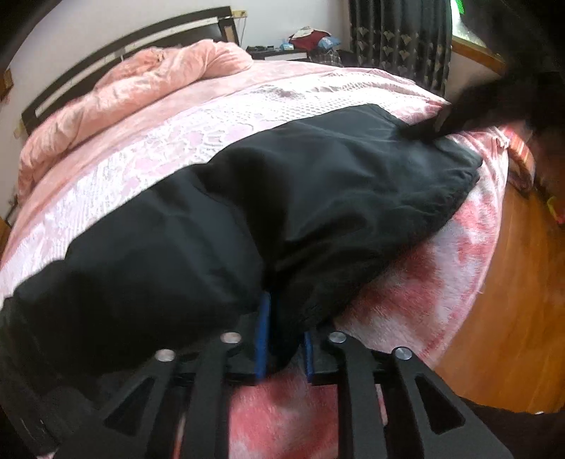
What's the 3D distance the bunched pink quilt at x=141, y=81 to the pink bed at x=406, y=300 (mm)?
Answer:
1027 mm.
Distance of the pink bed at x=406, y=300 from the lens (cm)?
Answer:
11.4 cm.
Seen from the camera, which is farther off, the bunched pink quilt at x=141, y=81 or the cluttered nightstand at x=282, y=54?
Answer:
The cluttered nightstand.
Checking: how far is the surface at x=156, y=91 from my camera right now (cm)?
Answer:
60.5 cm.
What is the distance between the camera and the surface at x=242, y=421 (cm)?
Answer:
8.4 cm.
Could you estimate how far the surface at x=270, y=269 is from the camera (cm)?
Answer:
13.5 cm.
